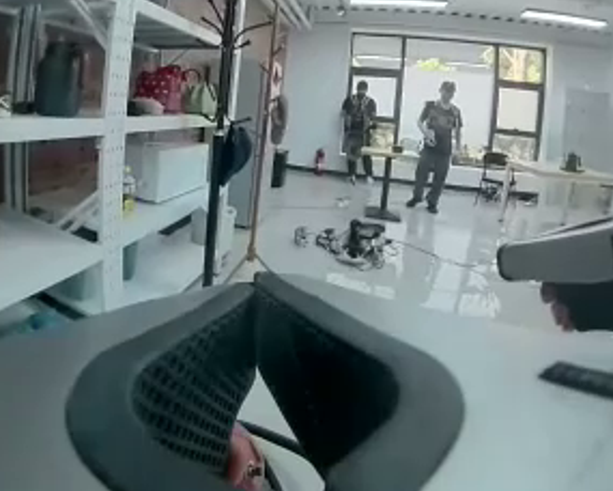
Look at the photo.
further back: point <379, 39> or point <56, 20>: point <379, 39>
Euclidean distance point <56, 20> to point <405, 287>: 2.56 metres
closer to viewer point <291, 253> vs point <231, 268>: point <231, 268>
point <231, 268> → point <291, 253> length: 0.54 metres
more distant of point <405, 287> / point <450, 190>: point <450, 190>
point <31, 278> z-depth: 0.72 metres
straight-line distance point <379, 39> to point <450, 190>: 2.77 metres
